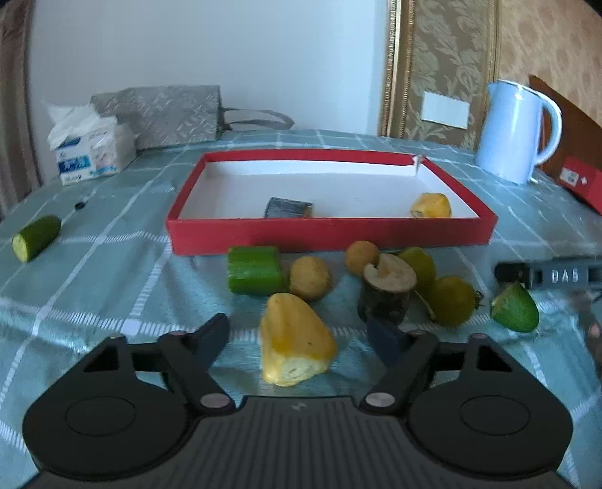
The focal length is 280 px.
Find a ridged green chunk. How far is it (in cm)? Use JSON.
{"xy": [255, 275], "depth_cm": 16.9}
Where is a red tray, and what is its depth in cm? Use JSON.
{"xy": [331, 233], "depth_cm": 22.0}
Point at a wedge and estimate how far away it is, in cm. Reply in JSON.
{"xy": [295, 339], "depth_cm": 12.6}
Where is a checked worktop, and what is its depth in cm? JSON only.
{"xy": [113, 264], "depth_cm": 20.4}
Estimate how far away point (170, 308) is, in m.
0.17
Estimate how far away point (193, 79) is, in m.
0.67
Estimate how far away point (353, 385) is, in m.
0.13
